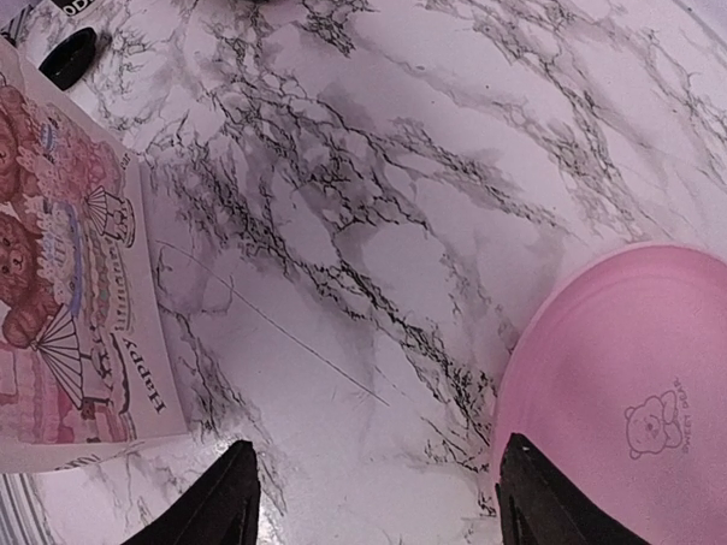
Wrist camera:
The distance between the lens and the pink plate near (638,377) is 18.8 centimeters.
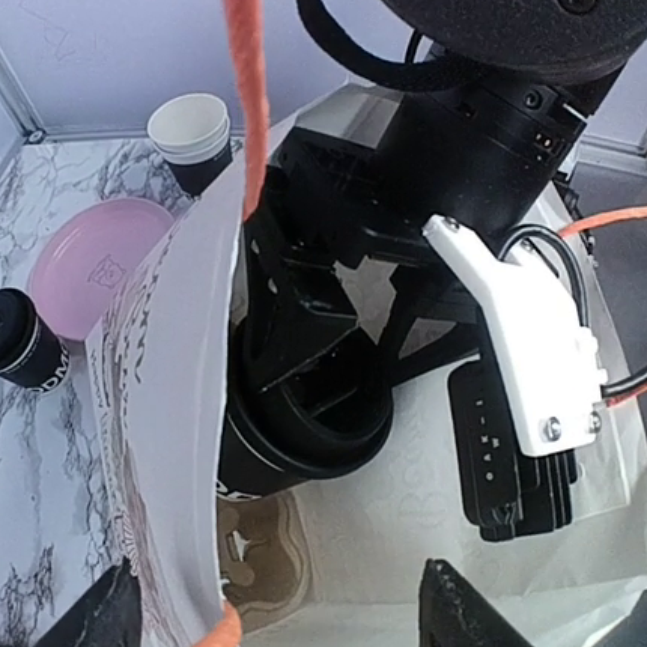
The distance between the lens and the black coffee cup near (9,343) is 43.0 centimeters.
